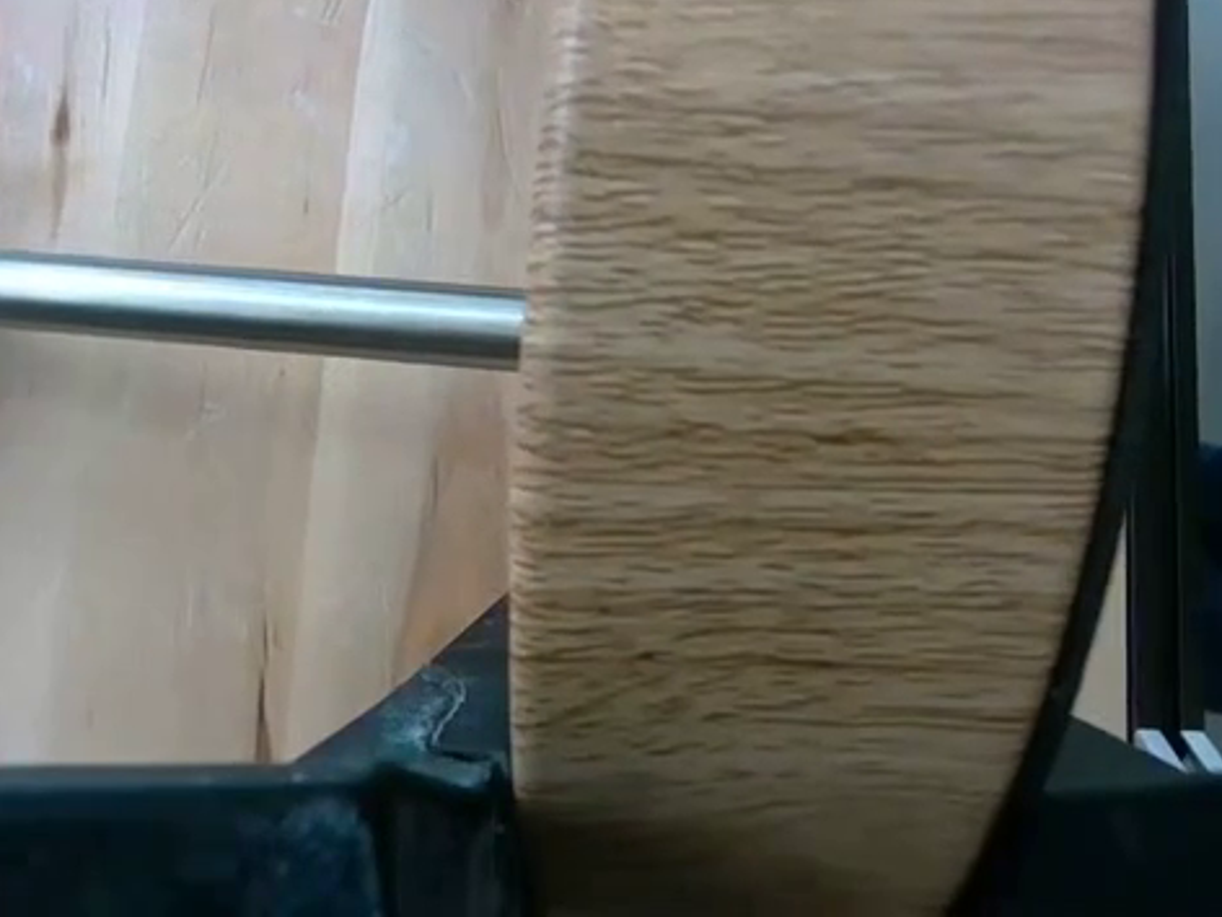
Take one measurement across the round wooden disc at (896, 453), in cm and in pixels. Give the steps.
Actual size ≈ 4.0 cm
Edges: (518, 424), (1104, 470)
Size in pixels = √((1104 − 518)² + (470 − 424)²) = 588 px
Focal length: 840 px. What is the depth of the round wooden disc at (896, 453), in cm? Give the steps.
Distance from the camera = focal length × actual size ÷ size in pixels = 840 × 4.0 ÷ 588 = 5.7 cm
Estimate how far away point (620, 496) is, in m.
0.059
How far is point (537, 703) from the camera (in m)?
0.062
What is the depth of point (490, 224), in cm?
18.7
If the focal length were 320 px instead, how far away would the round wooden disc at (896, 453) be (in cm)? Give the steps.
Distance from the camera = focal length × actual size ÷ size in pixels = 320 × 4.0 ÷ 588 = 2.2 cm
